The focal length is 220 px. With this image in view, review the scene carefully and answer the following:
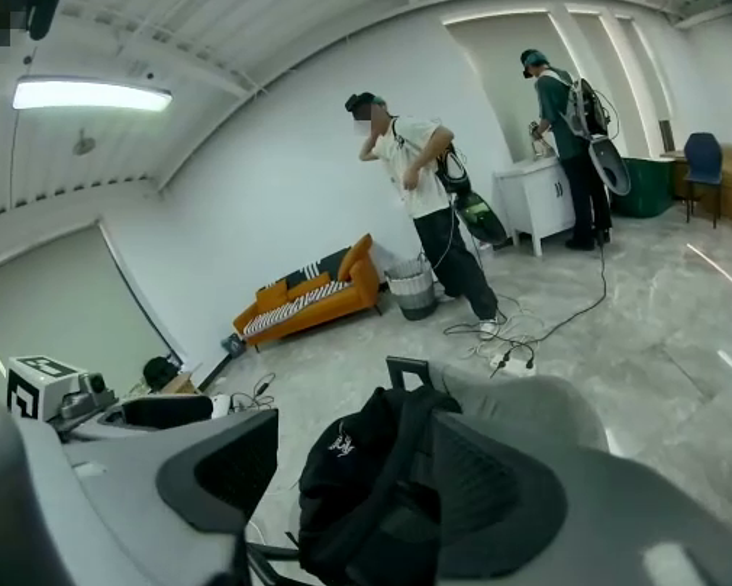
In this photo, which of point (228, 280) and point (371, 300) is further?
point (228, 280)

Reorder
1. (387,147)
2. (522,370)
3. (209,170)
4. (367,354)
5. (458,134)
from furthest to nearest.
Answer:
(209,170), (458,134), (367,354), (387,147), (522,370)

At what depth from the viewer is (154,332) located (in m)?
2.06

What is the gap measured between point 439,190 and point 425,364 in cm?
110.5

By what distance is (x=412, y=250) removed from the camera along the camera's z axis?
240.7 cm

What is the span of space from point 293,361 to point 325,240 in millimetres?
1390

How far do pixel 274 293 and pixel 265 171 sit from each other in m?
1.48

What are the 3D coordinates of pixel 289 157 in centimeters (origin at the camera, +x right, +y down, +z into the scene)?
(-82.0, -150.8, 214.0)

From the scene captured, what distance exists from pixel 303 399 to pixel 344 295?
981 mm

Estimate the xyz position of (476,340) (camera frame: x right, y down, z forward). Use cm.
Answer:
(68.9, 28.6, 128.2)

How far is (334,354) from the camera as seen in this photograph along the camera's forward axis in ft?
6.01

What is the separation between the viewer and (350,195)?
224.9 centimetres

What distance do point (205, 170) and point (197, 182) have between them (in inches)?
8.01

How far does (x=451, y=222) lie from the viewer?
126.2 centimetres

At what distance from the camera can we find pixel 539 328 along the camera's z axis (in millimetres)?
1111

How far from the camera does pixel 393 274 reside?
1.84 meters

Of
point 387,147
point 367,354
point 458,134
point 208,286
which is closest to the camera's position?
point 387,147

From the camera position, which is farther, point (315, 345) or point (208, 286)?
point (208, 286)

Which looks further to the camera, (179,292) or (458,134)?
(179,292)

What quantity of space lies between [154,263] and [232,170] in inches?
61.68

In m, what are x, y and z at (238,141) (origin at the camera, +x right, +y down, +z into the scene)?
(-1.472, -1.831, 2.090)

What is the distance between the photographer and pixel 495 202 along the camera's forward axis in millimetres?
2092

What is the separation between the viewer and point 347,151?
6.803ft
